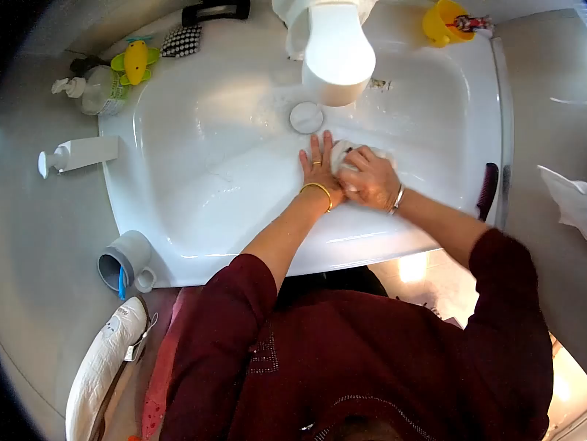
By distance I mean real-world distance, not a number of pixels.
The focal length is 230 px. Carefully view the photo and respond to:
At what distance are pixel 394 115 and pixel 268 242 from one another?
370 millimetres

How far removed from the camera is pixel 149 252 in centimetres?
37.2

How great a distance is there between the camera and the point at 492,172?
327 mm

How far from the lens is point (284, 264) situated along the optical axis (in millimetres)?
311

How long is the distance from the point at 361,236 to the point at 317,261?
0.088m

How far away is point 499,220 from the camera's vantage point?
34.7 centimetres

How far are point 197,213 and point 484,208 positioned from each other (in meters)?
0.613

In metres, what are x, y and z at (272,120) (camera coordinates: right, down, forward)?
(-0.047, -0.206, 0.436)

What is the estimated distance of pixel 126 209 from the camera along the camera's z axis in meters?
0.348

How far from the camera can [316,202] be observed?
362 mm

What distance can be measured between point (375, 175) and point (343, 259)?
0.503 ft

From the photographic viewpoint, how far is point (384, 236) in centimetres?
37.6

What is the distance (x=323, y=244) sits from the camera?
1.285 ft

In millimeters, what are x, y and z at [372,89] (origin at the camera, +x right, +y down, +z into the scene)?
(163, -283, 406)

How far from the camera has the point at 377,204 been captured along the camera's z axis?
0.369 meters

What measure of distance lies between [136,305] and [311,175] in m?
0.402

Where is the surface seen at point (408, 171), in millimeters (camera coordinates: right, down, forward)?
(244, -107, 435)

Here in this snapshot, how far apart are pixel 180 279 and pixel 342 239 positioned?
325 millimetres
